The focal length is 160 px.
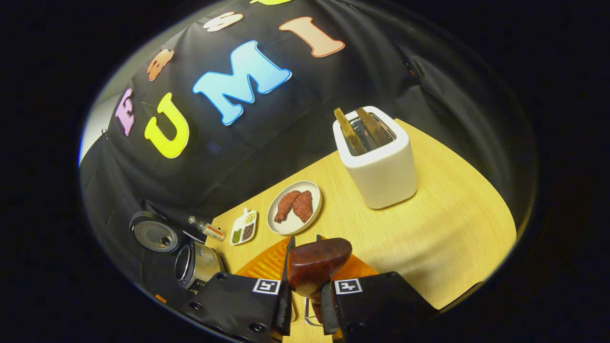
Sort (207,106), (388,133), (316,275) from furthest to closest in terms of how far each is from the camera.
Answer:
(207,106) → (388,133) → (316,275)

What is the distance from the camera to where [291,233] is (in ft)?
1.229

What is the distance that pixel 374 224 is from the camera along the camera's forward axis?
0.282 metres

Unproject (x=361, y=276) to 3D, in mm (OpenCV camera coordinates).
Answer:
(36, 76, 75)

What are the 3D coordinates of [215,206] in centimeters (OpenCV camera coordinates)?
(-53.9, 21.4, 77.8)

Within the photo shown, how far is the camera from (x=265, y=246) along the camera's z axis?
16.35 inches

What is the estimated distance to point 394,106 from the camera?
1.801 ft

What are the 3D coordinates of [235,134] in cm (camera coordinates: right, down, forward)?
(-29.8, -19.0, 57.2)

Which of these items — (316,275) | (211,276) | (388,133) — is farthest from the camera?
(211,276)

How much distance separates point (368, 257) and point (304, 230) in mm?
193

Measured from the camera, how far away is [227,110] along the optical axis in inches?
20.14

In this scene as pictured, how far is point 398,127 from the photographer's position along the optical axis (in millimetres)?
208

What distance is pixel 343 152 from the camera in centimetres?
25.1

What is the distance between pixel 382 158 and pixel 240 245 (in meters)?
0.568

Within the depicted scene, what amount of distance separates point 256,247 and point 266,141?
1.519ft

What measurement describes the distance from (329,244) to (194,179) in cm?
83.7

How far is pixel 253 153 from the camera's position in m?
0.628

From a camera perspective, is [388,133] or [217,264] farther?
[217,264]

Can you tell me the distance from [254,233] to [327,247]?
0.488m

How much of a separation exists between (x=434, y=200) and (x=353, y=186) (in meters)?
0.217

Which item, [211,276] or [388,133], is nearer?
[388,133]

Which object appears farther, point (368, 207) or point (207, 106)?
point (207, 106)

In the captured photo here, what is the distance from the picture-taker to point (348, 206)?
358mm
